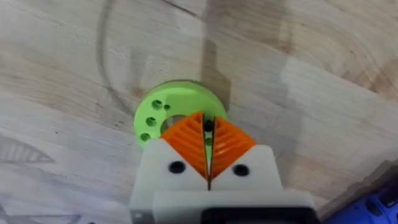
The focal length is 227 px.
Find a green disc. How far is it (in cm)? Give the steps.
Location: (177, 112)
Endpoints: (134, 120), (214, 94)
Size in the image = √((214 − 134)² + (120 − 94)²) = 84 px
Real size ≈ 7.6 cm
Depth = focal length × real size / size in the image = 227 × 7.6 / 84 = 20.5 cm
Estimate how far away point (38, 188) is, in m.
0.283
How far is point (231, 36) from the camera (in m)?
0.190
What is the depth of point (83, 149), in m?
0.252
